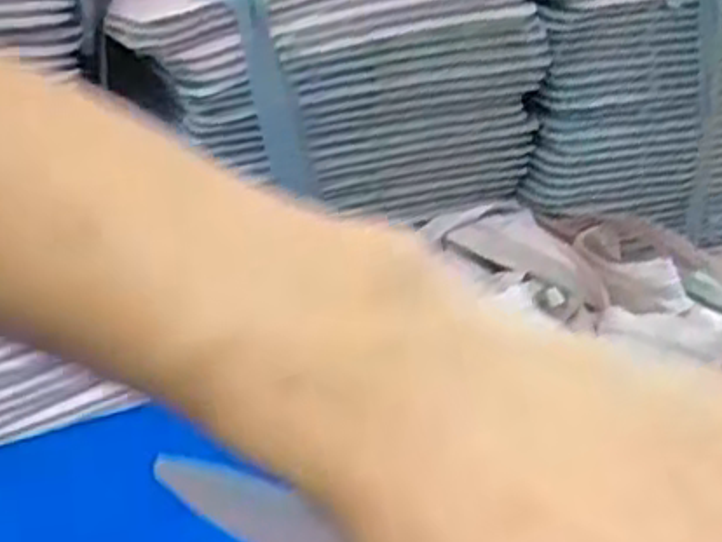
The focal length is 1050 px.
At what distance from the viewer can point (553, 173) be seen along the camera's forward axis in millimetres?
924

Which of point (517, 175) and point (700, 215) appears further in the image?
point (700, 215)

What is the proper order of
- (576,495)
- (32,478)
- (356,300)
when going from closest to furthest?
(576,495), (356,300), (32,478)

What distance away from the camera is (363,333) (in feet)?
0.689

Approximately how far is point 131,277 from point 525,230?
62.7 centimetres

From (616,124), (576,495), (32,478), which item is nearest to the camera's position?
(576,495)

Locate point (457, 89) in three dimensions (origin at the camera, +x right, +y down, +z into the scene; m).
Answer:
(0.075, -0.143, 0.847)

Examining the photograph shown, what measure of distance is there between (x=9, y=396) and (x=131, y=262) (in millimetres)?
538

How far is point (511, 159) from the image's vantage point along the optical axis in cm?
90.1

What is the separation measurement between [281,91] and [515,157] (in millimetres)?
234

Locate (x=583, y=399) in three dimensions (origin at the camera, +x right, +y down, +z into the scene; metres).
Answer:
(0.042, 0.025, 0.204)

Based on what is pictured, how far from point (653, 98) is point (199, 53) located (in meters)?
0.418

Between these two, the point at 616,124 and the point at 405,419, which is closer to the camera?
the point at 405,419

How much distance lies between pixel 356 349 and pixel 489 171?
70.5 centimetres

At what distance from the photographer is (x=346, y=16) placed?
771 millimetres

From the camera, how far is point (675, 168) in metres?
0.967

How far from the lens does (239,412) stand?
0.210m

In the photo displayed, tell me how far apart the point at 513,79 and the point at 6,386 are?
46.4 cm

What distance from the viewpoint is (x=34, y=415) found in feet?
2.413

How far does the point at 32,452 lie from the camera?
726 millimetres

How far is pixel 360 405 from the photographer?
8.11 inches

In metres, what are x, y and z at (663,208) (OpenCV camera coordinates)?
(0.270, -0.056, 0.983)
